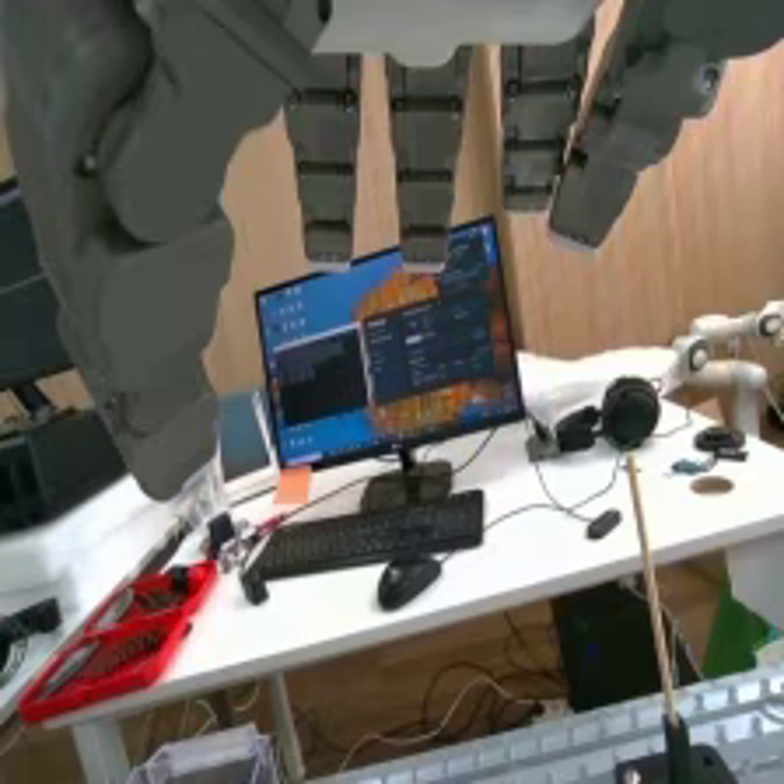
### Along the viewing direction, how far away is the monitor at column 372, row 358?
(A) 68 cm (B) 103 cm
B

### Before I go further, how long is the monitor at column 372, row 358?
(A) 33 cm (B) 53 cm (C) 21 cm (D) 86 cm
B

